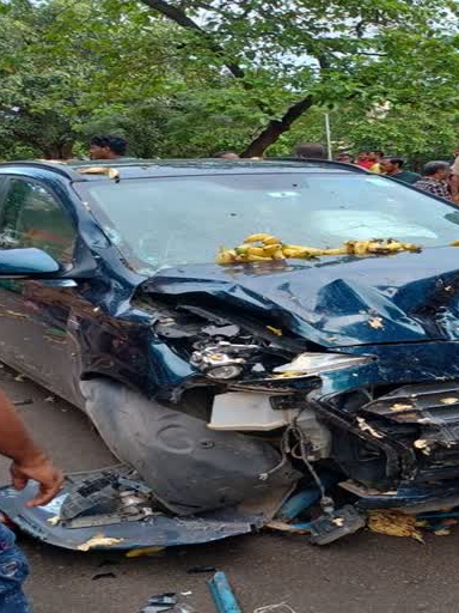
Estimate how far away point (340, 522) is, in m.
2.723
